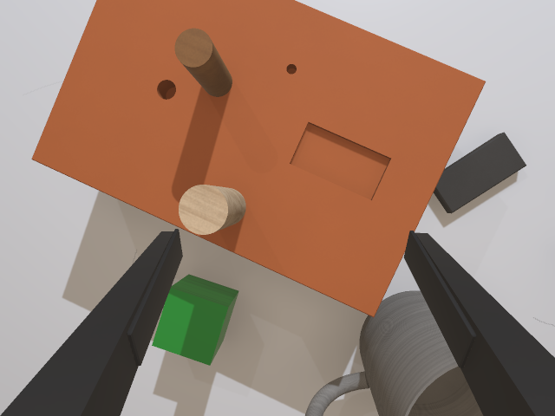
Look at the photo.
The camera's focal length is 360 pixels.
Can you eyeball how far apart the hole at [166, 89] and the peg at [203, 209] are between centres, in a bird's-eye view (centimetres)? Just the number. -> 6.8
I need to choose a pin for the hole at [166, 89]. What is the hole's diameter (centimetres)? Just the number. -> 1.0
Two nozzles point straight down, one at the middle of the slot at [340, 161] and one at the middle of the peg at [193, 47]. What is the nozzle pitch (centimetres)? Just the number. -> 7.4
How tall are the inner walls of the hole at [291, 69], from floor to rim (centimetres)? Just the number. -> 0.6
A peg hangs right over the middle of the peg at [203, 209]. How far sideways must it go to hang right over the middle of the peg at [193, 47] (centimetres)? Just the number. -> 6.4
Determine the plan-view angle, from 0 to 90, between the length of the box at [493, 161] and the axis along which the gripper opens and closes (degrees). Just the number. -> 34
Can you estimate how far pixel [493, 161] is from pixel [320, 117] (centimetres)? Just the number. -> 13.6
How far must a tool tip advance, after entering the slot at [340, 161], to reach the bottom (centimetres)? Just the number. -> 0.3
